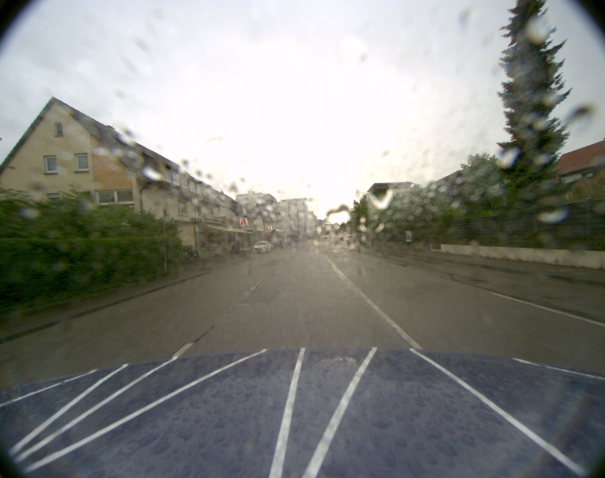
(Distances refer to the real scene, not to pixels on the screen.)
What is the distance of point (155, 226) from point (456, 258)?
17.0 meters

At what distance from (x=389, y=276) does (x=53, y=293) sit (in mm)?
10666

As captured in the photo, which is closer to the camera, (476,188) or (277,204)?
(476,188)

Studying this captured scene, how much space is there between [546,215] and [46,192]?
29.5 meters

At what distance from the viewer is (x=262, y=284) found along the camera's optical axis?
8.17 meters

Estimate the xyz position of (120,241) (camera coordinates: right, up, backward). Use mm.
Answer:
(-6667, -21, -7726)

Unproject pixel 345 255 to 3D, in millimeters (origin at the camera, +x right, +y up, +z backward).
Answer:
(3954, -1332, -19979)

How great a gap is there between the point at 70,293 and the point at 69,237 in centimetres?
246

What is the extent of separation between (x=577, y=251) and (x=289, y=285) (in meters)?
10.8

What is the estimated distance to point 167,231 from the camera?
11.4 metres

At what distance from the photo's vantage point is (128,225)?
32.7 feet

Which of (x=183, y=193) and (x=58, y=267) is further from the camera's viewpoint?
(x=183, y=193)

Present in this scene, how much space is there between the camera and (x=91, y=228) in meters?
6.97

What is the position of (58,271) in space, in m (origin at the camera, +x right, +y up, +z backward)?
(-6.41, -0.78, -5.56)

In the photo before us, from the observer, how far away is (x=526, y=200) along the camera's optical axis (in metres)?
12.2

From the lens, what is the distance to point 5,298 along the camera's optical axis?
4721 mm

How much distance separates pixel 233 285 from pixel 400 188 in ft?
231

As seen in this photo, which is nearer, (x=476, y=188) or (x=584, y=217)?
(x=584, y=217)

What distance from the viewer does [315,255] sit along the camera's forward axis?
70.7 feet

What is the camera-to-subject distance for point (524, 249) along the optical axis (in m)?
9.90

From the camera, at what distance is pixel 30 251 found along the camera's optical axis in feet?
16.8

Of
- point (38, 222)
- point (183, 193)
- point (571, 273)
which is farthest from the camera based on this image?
point (183, 193)

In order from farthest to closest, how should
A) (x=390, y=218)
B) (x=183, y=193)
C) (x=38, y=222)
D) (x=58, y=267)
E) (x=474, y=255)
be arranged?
(x=390, y=218), (x=183, y=193), (x=474, y=255), (x=38, y=222), (x=58, y=267)
